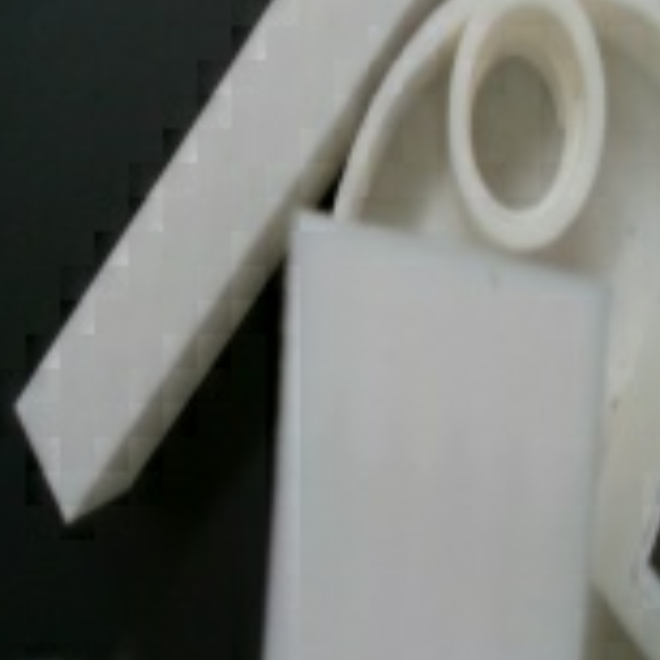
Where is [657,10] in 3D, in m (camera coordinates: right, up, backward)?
(0.070, 0.039, -0.142)

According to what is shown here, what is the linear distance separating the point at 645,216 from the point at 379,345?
0.376 feet

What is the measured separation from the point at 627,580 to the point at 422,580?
71mm

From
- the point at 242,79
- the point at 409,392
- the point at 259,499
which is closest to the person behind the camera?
the point at 409,392

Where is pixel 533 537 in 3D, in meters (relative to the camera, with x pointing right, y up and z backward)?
(0.022, -0.013, -0.072)

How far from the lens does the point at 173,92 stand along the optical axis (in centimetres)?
18.8

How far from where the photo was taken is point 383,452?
0.075 m

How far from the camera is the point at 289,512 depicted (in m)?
0.077

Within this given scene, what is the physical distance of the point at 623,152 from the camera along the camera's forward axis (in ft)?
0.535

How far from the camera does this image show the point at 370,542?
75mm

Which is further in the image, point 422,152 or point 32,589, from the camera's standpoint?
point 32,589

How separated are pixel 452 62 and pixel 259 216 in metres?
0.049

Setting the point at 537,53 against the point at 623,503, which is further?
the point at 537,53

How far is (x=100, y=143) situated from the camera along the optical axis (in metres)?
0.192

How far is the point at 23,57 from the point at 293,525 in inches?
6.03

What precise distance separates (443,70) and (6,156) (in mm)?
123

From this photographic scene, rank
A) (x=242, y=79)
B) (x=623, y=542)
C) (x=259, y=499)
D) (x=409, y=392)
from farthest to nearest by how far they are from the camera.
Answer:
(x=259, y=499), (x=242, y=79), (x=623, y=542), (x=409, y=392)

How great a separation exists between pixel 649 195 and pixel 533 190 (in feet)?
0.090

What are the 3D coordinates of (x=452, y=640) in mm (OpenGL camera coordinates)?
(13, -19, -74)

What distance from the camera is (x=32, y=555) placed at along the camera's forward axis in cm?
19.7

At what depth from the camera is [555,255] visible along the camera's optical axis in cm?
16.8

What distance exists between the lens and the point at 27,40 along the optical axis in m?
0.195

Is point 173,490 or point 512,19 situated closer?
point 512,19
